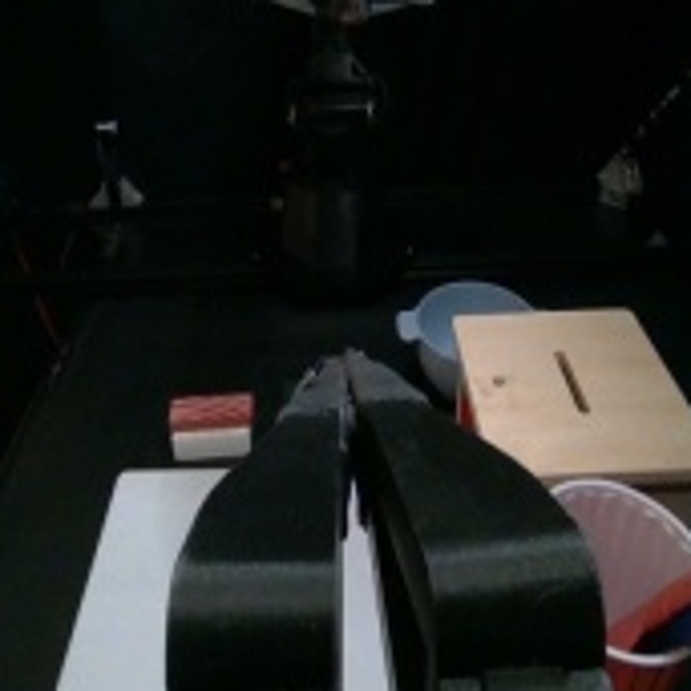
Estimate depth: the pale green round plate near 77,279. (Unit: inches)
not found
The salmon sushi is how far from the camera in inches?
around 23.2 inches
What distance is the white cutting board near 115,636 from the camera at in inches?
around 18.5 inches
